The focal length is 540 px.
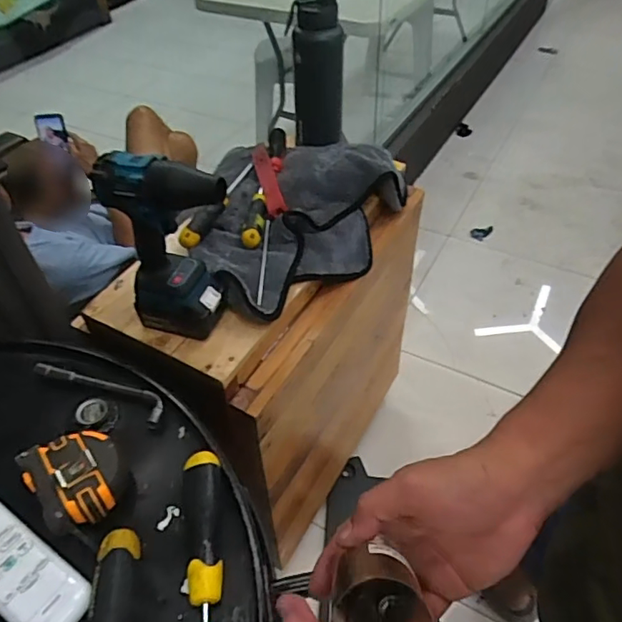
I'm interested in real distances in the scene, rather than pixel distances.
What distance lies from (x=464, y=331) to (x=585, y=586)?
1.303 meters

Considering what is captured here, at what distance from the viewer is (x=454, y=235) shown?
6.637 feet

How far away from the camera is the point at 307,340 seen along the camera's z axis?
2.647 ft

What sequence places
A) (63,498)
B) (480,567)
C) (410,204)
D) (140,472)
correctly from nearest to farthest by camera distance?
(480,567) < (63,498) < (140,472) < (410,204)

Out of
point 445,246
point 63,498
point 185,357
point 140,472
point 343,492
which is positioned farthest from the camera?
point 445,246

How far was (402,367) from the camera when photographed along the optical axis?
1.622m

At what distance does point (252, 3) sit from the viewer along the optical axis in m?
1.826

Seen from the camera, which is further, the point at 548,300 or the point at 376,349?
the point at 548,300

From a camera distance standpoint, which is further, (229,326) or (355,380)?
(355,380)

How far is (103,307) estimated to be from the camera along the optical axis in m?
0.800

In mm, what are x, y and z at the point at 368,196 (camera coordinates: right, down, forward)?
(100, -198, 926)

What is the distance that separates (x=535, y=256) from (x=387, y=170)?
1.316 metres

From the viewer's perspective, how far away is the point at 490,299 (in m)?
1.817

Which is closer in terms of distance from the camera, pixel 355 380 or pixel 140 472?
pixel 140 472

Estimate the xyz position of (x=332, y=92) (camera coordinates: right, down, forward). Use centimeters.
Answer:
(3.9, -40.1, 98.2)

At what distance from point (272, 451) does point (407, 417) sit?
30.23 inches

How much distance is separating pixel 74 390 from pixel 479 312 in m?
1.466

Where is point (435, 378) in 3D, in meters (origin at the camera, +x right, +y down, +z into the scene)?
(0.372, 0.202, 1.605)

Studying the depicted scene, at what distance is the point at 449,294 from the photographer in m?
1.839

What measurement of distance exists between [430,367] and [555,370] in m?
1.294

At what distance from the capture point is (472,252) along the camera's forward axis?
1986 millimetres

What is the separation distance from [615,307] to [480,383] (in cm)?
128.4

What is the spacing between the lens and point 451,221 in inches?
80.61
